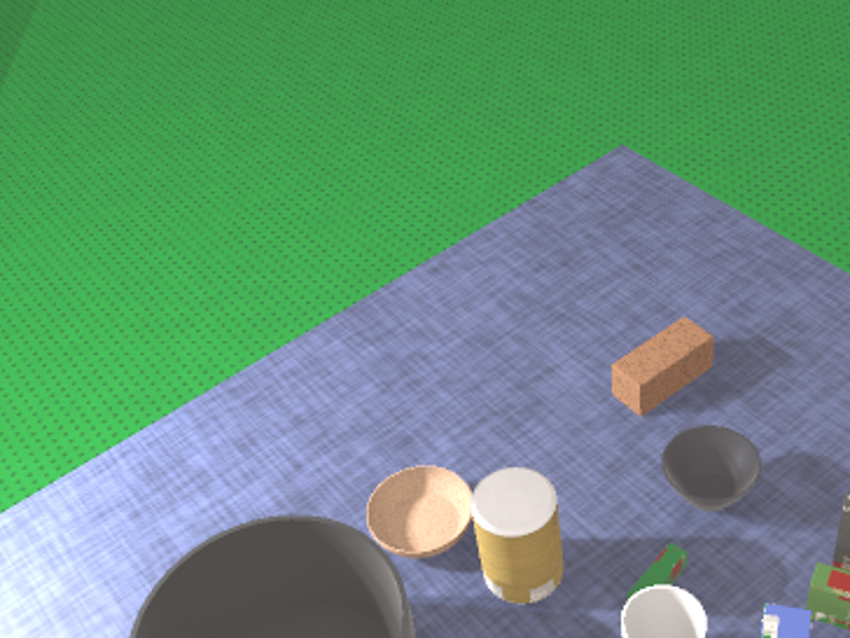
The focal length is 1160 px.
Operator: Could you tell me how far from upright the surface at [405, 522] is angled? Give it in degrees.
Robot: 90
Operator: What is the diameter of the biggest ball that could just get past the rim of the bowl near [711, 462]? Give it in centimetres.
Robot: 9
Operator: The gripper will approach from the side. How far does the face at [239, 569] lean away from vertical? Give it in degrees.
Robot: 5
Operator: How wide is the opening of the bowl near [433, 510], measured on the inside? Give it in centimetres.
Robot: 10
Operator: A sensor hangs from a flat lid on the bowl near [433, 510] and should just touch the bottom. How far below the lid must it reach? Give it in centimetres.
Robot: 2
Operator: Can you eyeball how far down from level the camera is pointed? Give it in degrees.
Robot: 42
